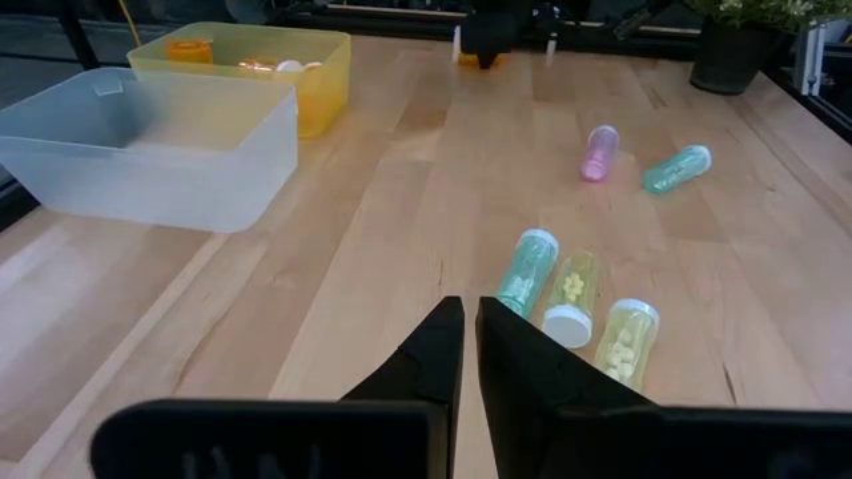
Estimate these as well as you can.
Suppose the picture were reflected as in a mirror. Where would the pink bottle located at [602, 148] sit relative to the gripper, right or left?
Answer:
left
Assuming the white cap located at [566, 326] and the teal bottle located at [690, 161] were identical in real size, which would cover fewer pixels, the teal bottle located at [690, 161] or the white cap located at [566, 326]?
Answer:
the teal bottle
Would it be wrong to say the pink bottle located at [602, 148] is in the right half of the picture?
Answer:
no
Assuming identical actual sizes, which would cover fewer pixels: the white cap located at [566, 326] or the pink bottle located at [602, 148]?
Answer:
the pink bottle
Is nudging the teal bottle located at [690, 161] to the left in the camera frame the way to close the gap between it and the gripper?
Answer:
yes
